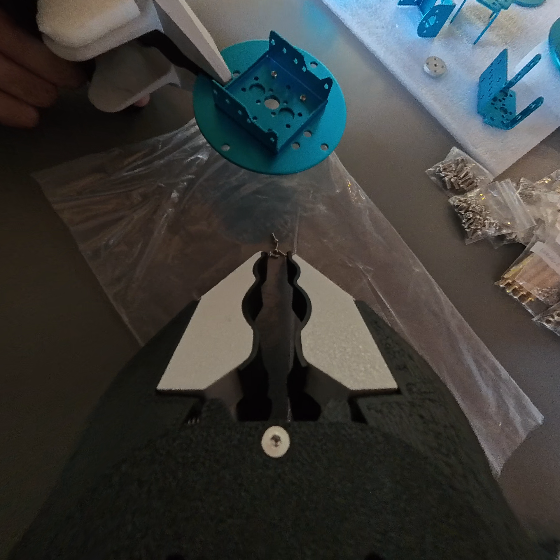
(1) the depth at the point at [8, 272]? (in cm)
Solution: about 13.3 cm
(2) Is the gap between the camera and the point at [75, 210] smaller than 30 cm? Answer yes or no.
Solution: yes
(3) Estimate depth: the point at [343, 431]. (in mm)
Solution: about 51 mm
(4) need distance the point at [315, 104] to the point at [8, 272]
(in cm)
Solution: about 19.4 cm
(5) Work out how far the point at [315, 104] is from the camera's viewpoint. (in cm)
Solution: about 12.4 cm
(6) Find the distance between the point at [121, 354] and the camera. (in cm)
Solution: about 13.0 cm
